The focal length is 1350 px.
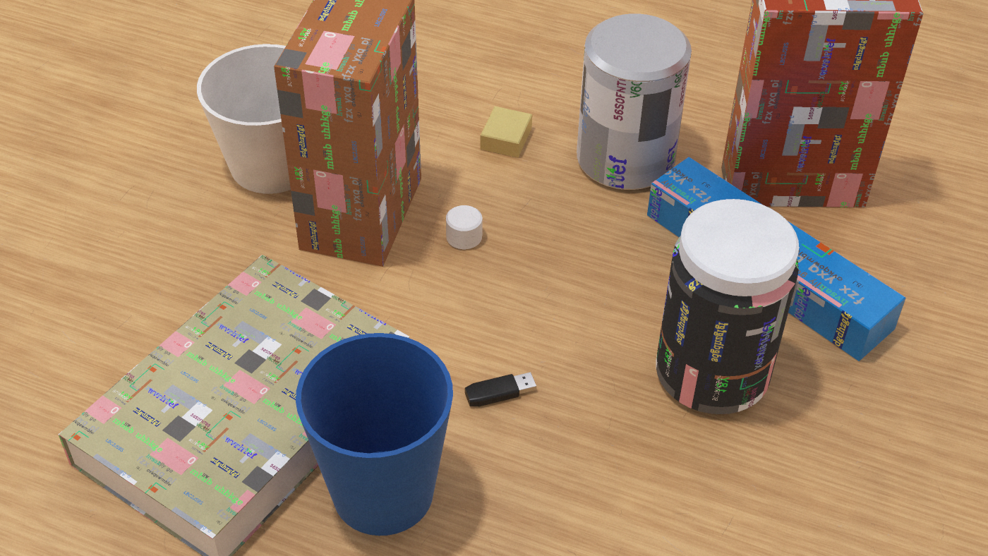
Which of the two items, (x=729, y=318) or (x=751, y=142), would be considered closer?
(x=729, y=318)

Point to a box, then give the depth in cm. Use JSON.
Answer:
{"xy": [351, 125], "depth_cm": 85.1}

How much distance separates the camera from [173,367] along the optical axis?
2.751 ft

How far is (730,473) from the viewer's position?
2.721 feet

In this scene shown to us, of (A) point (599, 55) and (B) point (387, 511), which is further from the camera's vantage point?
(A) point (599, 55)

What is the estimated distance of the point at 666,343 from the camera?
2.759ft

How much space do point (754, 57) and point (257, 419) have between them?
39.7 centimetres

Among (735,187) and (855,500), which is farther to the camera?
(735,187)

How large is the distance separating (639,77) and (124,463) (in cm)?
41.7

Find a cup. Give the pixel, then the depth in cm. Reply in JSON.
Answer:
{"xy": [247, 99], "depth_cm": 100.3}

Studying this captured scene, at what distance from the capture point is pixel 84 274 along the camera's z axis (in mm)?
934

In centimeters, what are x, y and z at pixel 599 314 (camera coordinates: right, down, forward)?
(7.1, 2.5, 91.5)

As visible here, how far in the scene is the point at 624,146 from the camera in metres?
0.961

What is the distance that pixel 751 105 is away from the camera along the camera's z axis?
916 millimetres

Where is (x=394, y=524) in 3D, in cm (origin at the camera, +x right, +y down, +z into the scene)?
(-5.8, 14.3, 78.7)

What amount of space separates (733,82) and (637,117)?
0.176 metres

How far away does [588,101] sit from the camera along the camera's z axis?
0.957m

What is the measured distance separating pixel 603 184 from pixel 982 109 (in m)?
0.317

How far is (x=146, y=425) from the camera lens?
0.808 metres
